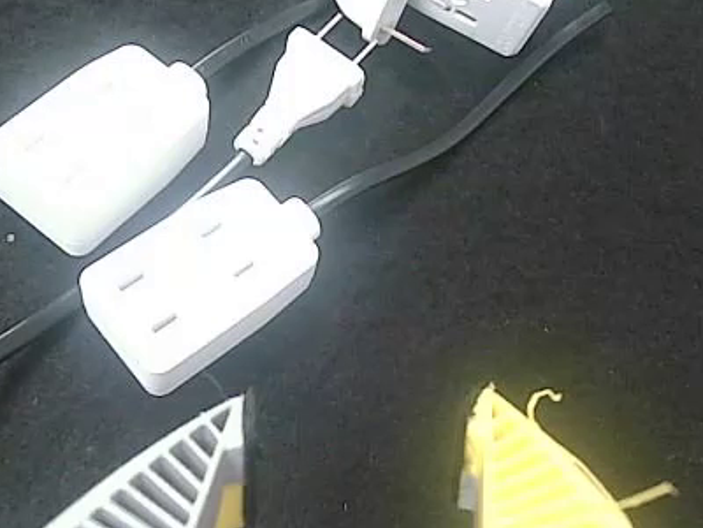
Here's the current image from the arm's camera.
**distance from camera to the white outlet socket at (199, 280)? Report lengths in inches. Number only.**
6.9

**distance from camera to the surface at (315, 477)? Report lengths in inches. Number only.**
7.0

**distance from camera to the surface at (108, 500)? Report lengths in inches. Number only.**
3.8

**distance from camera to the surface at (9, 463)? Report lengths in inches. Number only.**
6.5

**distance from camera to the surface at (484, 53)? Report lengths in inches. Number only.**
9.8

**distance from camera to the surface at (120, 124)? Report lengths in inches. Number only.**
7.4

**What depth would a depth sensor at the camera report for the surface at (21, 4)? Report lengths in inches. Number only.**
8.6

